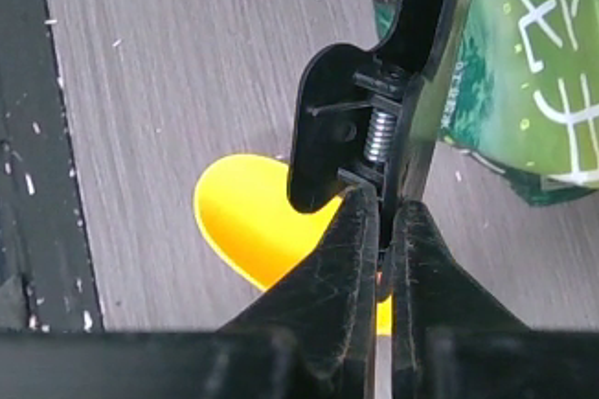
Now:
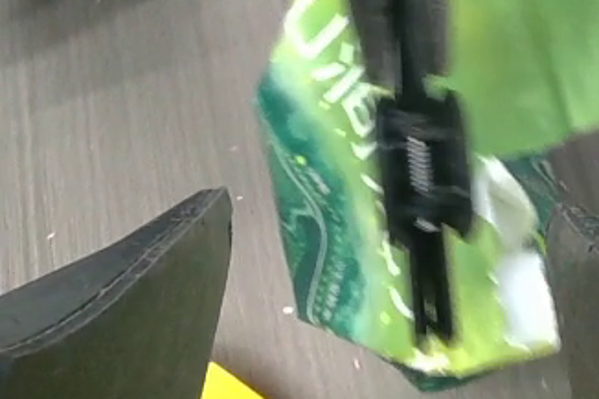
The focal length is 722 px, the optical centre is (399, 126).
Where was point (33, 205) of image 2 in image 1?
[94, 10]
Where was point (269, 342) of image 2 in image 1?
hidden
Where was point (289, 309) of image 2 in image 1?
hidden
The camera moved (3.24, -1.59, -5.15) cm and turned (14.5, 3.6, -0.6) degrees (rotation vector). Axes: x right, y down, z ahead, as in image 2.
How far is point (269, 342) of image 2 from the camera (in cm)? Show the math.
In image 1: hidden, so can't triangulate
Depth ≈ 43.7 cm
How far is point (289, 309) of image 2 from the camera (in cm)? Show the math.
In image 1: hidden, so can't triangulate
Depth ≈ 44.3 cm
